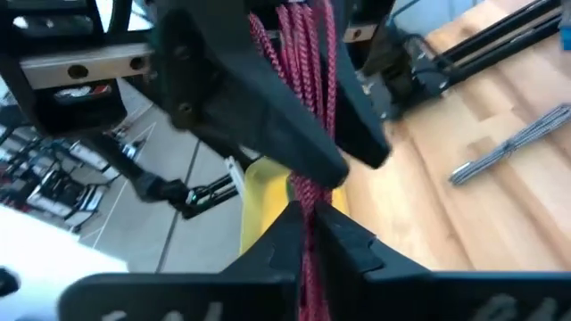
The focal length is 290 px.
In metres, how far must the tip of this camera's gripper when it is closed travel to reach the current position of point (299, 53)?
0.061

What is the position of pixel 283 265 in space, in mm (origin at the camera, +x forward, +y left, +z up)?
(61, 0, -22)

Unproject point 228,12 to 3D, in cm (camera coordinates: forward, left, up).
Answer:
(9.9, 1.9, 5.2)

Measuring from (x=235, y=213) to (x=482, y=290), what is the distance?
2125 mm

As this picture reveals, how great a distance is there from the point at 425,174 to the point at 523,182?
119mm

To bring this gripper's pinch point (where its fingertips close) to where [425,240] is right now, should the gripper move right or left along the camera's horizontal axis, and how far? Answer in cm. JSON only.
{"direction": "right", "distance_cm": 18.1}

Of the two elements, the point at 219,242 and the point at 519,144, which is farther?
the point at 219,242

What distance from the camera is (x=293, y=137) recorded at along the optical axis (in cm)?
10.1

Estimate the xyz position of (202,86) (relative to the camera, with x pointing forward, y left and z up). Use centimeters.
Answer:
(11.6, 3.2, 3.1)

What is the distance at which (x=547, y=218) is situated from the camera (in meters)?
0.320

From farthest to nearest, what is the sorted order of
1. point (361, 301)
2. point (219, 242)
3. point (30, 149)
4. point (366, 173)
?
point (30, 149)
point (219, 242)
point (366, 173)
point (361, 301)

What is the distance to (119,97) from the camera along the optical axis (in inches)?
5.15

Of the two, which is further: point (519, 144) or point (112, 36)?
point (519, 144)

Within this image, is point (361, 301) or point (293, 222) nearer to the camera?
point (361, 301)

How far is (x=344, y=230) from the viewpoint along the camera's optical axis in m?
0.080

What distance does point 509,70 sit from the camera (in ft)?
1.489

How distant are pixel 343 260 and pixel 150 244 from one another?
2922 millimetres

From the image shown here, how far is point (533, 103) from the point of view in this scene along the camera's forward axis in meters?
0.401

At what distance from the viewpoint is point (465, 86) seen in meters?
0.489

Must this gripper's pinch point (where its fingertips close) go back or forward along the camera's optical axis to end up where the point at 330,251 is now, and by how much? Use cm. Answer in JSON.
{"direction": "back", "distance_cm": 2.5}

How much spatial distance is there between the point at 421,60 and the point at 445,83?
0.061 metres

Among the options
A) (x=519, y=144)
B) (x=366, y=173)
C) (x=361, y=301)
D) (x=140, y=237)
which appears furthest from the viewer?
(x=140, y=237)

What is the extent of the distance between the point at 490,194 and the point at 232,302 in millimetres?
431

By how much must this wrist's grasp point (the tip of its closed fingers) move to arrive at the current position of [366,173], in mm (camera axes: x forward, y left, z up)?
(406, -138, 0)

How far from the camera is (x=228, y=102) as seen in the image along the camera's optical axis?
116mm

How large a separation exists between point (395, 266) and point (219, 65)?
0.279 ft

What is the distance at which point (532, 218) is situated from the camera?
32.8cm
